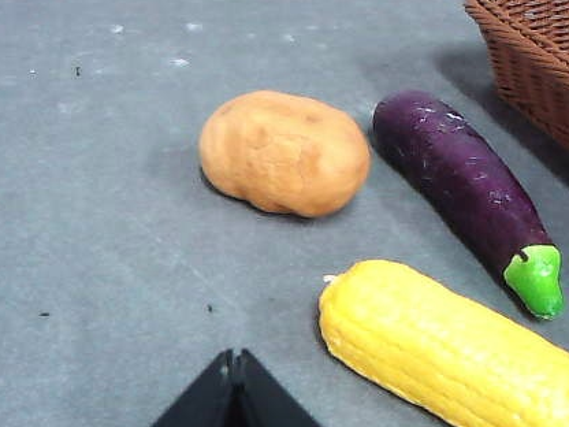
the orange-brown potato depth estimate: 12 inches
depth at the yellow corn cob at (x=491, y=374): 8 inches
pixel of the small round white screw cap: Not in view
